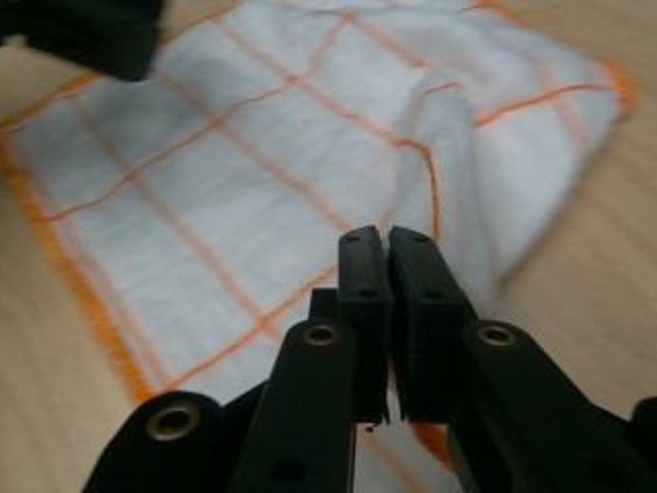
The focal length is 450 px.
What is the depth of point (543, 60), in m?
0.19
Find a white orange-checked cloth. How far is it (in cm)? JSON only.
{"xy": [243, 155], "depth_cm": 19.6}
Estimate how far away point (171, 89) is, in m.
0.23
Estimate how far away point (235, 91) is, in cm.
22.4
